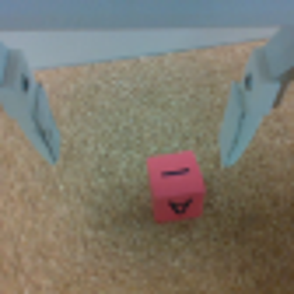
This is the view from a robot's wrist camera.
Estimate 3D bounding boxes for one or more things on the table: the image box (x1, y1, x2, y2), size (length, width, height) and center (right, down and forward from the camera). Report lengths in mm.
red cube: [147, 150, 206, 224]; [41, 35, 36]; [21, 29, 261] mm

